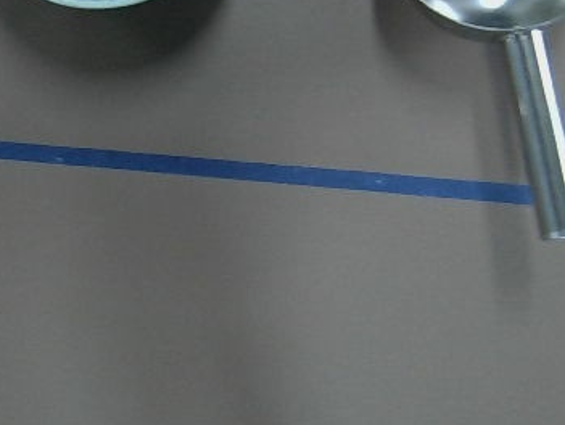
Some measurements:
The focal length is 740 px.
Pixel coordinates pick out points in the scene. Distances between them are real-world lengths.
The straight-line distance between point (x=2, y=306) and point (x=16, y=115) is 10 cm.
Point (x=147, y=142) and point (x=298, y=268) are 10 cm apart.
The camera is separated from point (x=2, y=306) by 40 cm.
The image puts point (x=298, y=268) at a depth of 40 cm.
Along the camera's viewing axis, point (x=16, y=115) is 39 cm out.
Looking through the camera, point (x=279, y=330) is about 40 cm away.
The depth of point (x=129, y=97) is 39 cm.
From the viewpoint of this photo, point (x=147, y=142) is 39 cm away.
